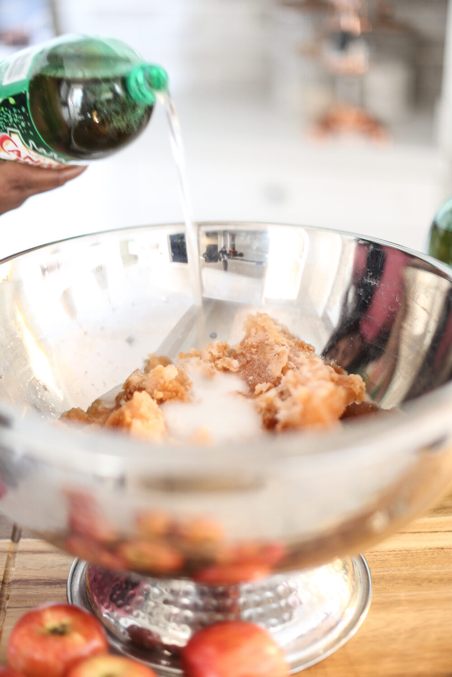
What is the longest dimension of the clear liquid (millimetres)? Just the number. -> 190
